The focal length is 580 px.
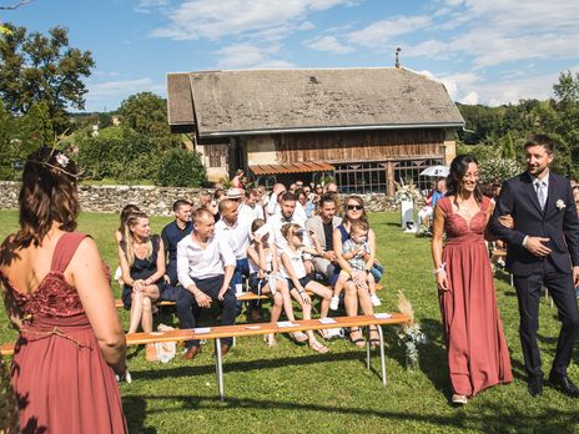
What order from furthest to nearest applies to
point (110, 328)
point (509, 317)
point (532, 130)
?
1. point (532, 130)
2. point (509, 317)
3. point (110, 328)

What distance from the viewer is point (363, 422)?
5.34 meters

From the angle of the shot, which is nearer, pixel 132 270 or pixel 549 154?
pixel 549 154

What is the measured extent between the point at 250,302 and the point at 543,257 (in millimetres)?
5054

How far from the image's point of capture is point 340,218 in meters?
8.98

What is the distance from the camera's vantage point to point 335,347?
747cm

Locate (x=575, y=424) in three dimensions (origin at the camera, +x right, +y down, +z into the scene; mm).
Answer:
(2473, 1792, 5022)

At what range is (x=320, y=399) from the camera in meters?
5.87

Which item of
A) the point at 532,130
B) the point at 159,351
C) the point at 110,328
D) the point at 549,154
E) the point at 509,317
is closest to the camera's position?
the point at 110,328

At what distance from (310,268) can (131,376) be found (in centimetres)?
314

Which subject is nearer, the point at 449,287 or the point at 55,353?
the point at 55,353

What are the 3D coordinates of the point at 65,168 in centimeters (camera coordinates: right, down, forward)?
(-118, -26, 313)

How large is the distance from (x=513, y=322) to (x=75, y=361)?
22.0 feet

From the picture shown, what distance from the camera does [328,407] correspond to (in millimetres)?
5678

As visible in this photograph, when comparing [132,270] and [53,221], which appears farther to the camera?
[132,270]

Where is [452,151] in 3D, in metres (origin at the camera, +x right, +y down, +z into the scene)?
(10.08, -4.06, 35.60)

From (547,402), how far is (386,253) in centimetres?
972

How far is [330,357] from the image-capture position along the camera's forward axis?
7.14 metres

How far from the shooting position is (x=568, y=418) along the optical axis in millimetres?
5143

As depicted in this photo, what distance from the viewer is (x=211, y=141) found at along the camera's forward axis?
35.3 metres

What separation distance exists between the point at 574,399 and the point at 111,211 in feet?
80.7

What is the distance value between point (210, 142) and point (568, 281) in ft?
102

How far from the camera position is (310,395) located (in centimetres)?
597
